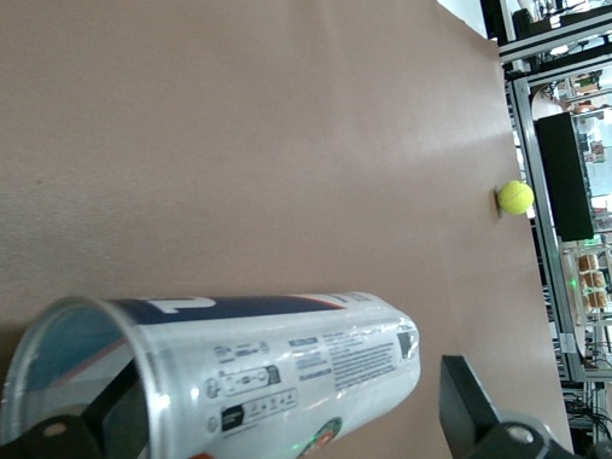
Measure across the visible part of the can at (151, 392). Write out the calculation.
Real span ≈ 18.7 cm
Edges: (4, 395), (413, 388)
Span in pixels = √((413 − 4)² + (395 − 388)²) = 409 px
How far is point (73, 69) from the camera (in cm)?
19.6
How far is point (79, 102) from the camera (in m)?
0.197
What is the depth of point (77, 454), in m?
0.097
